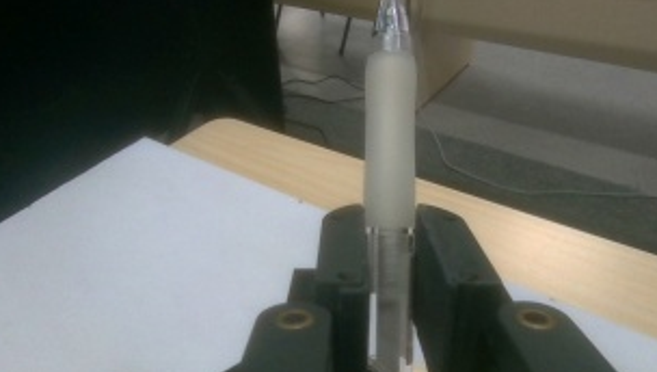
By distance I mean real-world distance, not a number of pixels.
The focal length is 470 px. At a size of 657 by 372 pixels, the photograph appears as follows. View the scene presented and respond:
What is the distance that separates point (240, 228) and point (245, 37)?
50.7 cm

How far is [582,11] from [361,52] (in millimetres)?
1175

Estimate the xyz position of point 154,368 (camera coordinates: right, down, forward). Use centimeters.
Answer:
(-10.1, 10.7, 27.2)

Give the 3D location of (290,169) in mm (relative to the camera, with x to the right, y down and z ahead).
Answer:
(-36, -15, 457)

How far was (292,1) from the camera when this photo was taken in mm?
1904

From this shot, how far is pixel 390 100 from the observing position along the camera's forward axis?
87 millimetres

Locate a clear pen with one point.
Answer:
(387, 115)

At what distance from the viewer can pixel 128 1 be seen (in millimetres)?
583

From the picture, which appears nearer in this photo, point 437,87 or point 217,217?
point 217,217

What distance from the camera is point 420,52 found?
1.739m

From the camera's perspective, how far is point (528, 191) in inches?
56.67

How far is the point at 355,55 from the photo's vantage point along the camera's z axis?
234.1 cm

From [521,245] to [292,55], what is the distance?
217.8 cm

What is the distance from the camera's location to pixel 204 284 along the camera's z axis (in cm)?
32.1

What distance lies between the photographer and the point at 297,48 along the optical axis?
2.457m

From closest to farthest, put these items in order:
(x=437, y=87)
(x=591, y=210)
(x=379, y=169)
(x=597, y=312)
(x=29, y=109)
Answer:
1. (x=379, y=169)
2. (x=597, y=312)
3. (x=29, y=109)
4. (x=591, y=210)
5. (x=437, y=87)

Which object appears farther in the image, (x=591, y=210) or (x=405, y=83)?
(x=591, y=210)

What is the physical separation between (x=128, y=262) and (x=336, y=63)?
2034 mm
